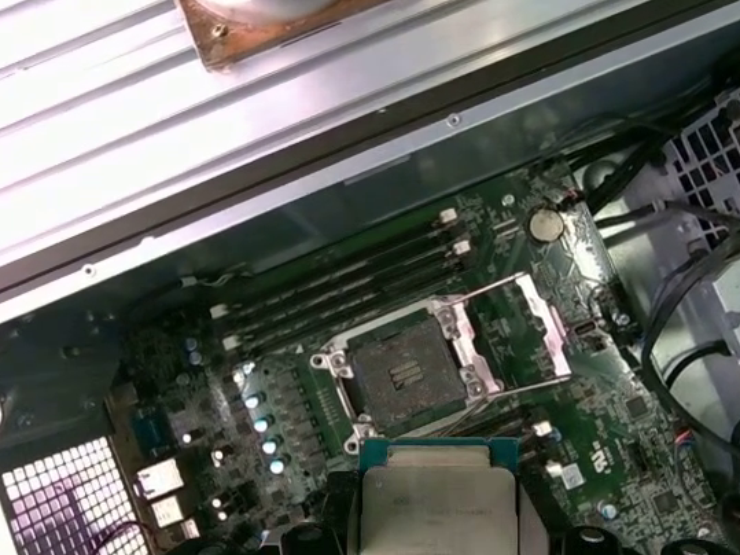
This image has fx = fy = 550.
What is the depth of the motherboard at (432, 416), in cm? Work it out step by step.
Real span ≈ 27.3 cm
Edge pixels: (178, 503), (619, 353)
Span in pixels = √((619 − 178)² + (503 − 353)²) = 466 px
Depth = focal length × real span / span in pixels = 550 × 27.3 / 466 = 32.2 cm
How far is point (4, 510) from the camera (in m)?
0.204
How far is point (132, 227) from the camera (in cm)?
18.9
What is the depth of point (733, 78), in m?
0.281
